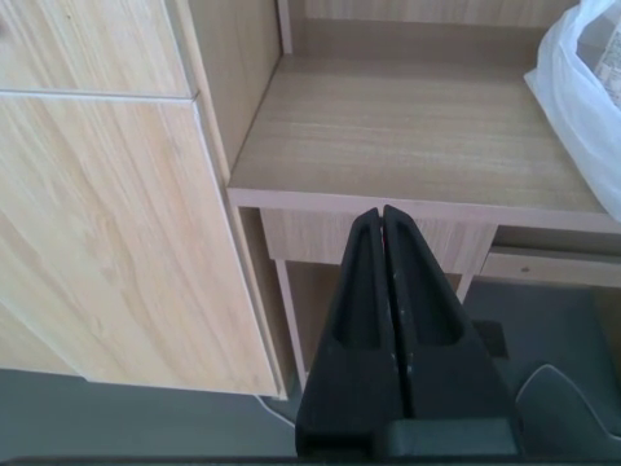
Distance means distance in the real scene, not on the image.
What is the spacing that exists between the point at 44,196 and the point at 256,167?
0.871ft

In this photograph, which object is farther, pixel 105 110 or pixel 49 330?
pixel 49 330

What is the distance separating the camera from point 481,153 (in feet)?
1.733

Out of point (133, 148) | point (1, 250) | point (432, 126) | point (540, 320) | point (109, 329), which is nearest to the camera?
point (133, 148)

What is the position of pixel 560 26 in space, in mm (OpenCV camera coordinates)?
(320, -263, 524)

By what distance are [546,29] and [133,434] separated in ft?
3.850

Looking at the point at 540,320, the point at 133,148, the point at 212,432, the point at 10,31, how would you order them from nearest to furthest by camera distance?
1. the point at 10,31
2. the point at 133,148
3. the point at 212,432
4. the point at 540,320

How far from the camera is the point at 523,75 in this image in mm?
641

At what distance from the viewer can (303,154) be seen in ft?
1.761

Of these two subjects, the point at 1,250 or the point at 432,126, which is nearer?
the point at 432,126

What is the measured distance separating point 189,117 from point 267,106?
0.624 feet

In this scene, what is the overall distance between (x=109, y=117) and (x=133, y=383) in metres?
0.714

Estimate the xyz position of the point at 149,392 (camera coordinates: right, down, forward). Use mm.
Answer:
(-377, 379, 1040)

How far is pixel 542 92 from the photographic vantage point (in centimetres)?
52.3

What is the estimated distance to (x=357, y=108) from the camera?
1.965 feet

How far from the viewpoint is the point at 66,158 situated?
500 mm

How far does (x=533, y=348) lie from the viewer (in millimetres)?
1108

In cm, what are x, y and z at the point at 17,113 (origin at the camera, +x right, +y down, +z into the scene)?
(-29.8, -12.3, 46.2)

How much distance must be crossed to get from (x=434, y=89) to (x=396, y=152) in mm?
160

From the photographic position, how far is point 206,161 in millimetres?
477

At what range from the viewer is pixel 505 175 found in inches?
19.69

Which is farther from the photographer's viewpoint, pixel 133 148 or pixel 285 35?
pixel 285 35

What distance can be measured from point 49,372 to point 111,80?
0.819 m
